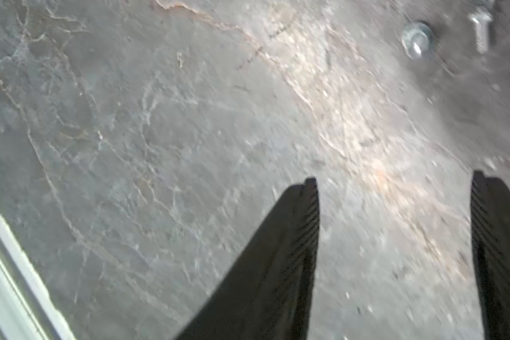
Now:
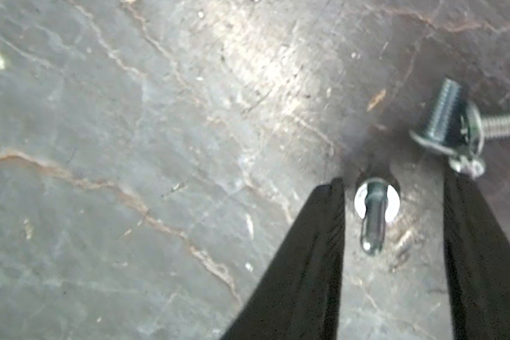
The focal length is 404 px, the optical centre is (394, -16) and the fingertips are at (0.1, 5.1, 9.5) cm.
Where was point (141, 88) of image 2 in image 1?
out of view
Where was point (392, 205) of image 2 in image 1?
[428, 44]
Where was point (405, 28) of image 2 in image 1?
out of view
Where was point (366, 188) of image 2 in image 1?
[410, 29]
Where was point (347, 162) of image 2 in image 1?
[398, 12]
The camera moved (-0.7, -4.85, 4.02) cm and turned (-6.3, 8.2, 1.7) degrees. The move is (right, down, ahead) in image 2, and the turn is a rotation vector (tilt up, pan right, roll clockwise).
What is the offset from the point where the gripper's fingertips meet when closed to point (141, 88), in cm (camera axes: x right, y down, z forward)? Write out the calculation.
In image 1: out of view, so can't triangulate
Depth by eye ~ 10.2 cm
Right of the camera ~ -6.4 cm
Down from the camera ~ 2.4 cm
Offset = (right, down, depth) - fingertips = (-6.4, 2.4, 10.2) - (0.1, 5.1, 9.5) = (-6.5, -2.7, 0.7) cm
Between the fingers? no
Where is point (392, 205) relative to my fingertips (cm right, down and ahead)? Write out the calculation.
In image 1: (428, 44)
Lens distortion: small
Without the rotation = (428, 44) rotated by (6.3, -8.2, -1.7) degrees = (371, -1)
Shift in y = -1 - 205 = -206 px
Pixels from centre = -1 - (-16) = 15 px
Depth = (focal length * move down - pixels from centre * move ahead) / shift = (404 * (-4.85) - 15 * 4.02) / (-206) = (-1959.4 - 60.3) / (-206) = -2019.7 / (-206) = 9.8 cm
Right of the camera ~ 0.0 cm
Down from the camera ~ 5.0 cm
Offset = (right, down, depth) - fingertips = (0.0, 5.0, 9.8) - (0.1, 5.1, 9.5) = (-0.1, -0.1, 0.3) cm
Between the fingers? yes
